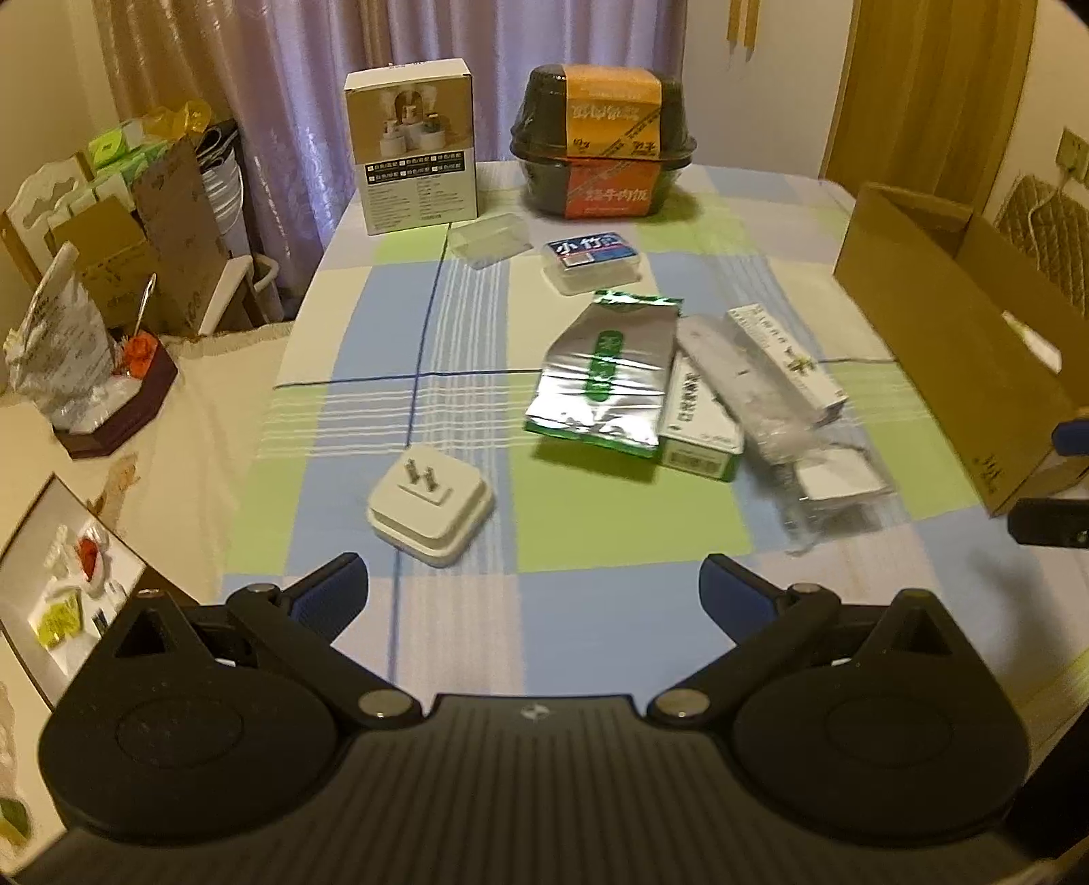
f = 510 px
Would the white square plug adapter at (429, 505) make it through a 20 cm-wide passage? yep
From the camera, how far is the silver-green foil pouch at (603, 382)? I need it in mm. about 328 mm
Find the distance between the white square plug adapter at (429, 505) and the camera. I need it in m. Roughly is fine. about 0.28 m
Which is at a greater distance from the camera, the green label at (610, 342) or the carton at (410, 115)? the carton
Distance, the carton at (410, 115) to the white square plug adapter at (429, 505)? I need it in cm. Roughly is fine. about 40 cm
